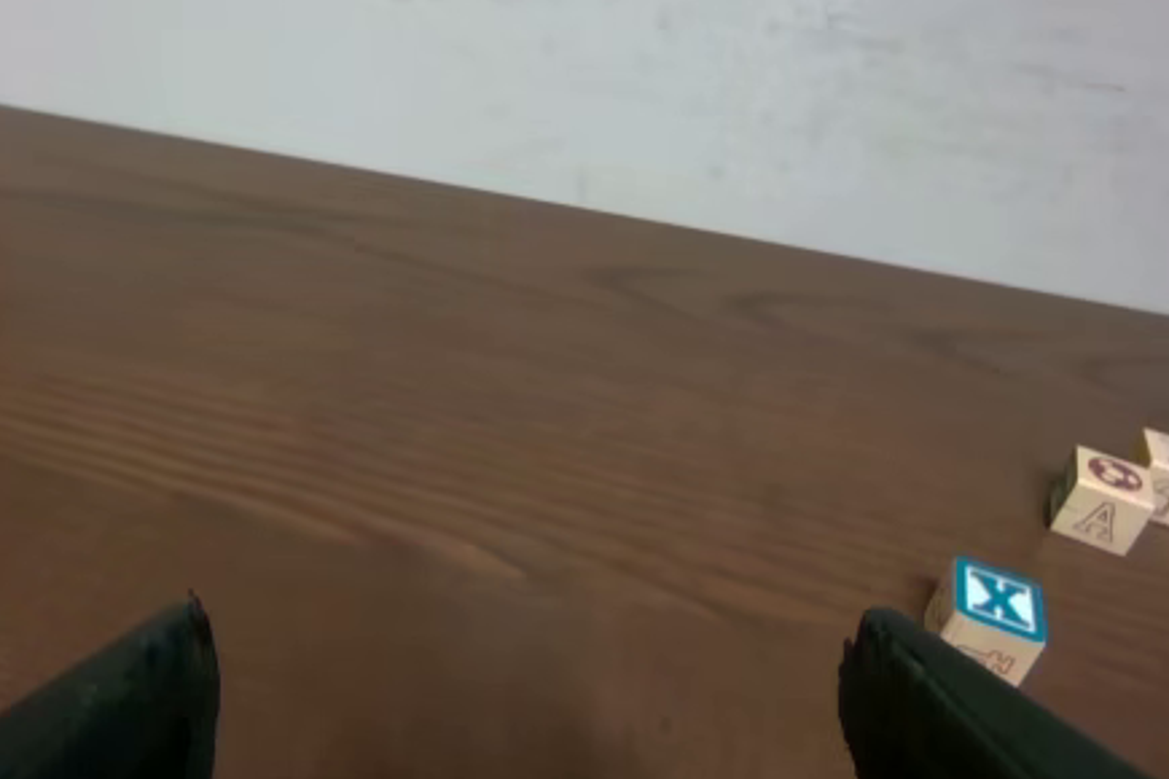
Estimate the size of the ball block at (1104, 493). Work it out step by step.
Physical size ≈ 3.7 cm
Edges: (1088, 540), (1117, 459)
Size in pixels = sqrt((1117 - 1088)^2 + (540 - 459)^2) = 86 px
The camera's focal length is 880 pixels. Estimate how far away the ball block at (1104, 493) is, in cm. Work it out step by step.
Depth = focal length * physical size / size in pixels = 880 * 3.7 / 86 = 37.9 cm
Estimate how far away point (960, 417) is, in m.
0.45
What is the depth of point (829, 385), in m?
0.46
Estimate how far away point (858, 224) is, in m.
0.58
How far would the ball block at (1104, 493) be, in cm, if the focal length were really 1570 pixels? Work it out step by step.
Depth = focal length * physical size / size in pixels = 1570 * 3.7 / 86 = 67.5 cm
